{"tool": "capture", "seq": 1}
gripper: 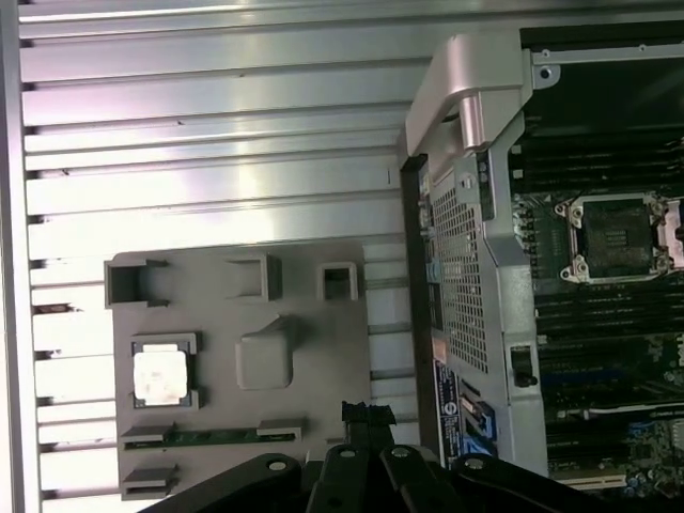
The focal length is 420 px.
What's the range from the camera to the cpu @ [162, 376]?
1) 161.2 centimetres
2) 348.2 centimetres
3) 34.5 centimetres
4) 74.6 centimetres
3) 34.5 centimetres
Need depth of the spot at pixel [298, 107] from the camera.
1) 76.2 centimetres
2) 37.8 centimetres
2) 37.8 centimetres
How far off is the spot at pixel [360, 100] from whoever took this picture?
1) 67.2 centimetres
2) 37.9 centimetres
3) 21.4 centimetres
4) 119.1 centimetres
2) 37.9 centimetres
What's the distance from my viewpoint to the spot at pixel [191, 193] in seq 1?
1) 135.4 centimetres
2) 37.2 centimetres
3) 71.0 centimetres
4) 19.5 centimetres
2) 37.2 centimetres
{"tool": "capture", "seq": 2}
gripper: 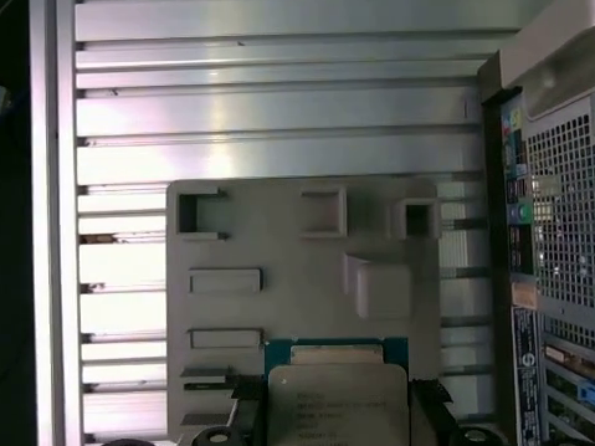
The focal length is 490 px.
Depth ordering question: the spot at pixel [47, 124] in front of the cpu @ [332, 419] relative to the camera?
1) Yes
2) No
2) No
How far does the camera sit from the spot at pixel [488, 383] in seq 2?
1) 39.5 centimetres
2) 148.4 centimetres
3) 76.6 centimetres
1) 39.5 centimetres
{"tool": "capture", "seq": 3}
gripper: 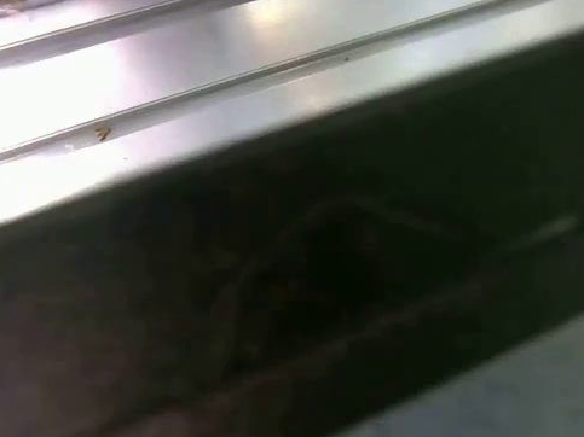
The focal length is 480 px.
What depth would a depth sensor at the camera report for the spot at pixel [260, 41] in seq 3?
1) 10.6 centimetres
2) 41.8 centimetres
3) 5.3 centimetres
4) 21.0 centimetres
4) 21.0 centimetres
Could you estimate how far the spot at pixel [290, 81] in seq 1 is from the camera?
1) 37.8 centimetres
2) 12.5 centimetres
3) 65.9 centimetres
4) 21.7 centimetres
1) 37.8 centimetres
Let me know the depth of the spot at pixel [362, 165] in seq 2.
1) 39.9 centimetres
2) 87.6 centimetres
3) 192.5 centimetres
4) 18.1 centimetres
1) 39.9 centimetres
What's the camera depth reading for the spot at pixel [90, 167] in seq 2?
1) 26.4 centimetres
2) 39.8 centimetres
2) 39.8 centimetres
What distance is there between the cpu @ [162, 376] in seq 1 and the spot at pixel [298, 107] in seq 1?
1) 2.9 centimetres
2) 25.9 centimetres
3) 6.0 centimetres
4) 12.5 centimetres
2) 25.9 centimetres
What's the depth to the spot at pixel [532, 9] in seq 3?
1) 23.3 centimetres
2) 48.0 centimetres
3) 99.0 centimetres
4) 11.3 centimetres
1) 23.3 centimetres
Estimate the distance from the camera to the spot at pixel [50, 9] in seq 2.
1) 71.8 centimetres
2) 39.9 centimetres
2) 39.9 centimetres
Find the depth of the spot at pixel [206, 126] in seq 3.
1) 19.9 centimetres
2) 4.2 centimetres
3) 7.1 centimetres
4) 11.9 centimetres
1) 19.9 centimetres
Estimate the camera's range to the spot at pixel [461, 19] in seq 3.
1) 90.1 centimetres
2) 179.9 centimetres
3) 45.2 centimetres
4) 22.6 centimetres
4) 22.6 centimetres
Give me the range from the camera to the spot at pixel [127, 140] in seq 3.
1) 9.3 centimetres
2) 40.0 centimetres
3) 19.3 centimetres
3) 19.3 centimetres
